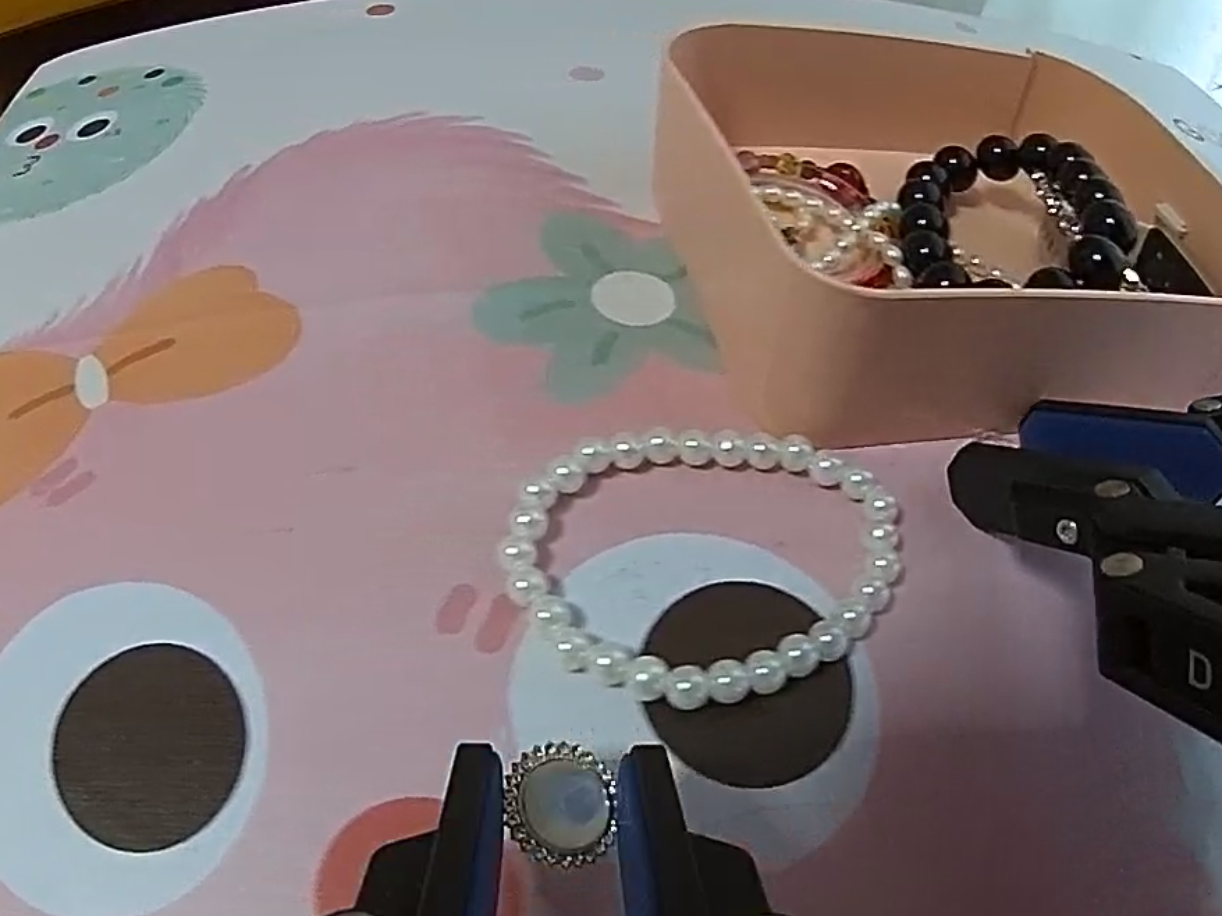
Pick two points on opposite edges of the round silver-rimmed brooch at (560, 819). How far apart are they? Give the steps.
Real span ≈ 1.9 cm
Edge pixels: (560, 742), (560, 867)
Apparent span = 867 - 742 = 125 px
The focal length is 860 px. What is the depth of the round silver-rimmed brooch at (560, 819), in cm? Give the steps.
Distance from the camera = focal length · real span / apparent span = 860 · 1.9 / 125 = 13.1 cm
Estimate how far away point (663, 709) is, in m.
0.15
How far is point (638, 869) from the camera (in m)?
0.09
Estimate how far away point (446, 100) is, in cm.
26.4
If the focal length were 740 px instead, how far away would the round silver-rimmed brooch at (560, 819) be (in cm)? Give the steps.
Distance from the camera = focal length · real span / apparent span = 740 · 1.9 / 125 = 11.2 cm
